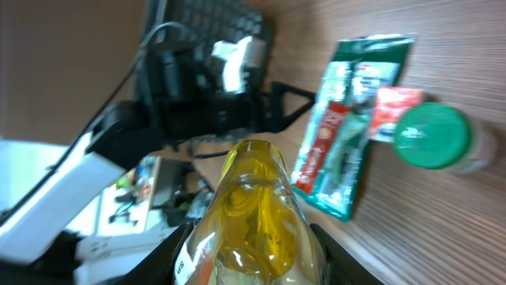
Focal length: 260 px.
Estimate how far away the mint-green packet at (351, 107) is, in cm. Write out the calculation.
Real size ~ 29.8 cm
Endpoints: (315, 207), (377, 36)
Apparent size = sqrt((377 - 315)**2 + (207 - 36)**2) = 182 px
Distance = focal length * real size / apparent size = 260 * 29.8 / 182 = 42.6 cm
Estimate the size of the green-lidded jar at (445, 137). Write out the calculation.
Real size ~ 10.4 cm
Endpoints: (395, 131), (496, 144)
Apparent size = sqrt((496 - 395)**2 + (144 - 131)**2) = 102 px
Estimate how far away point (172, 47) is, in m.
0.292
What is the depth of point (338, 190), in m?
0.411
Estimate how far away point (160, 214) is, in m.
2.539
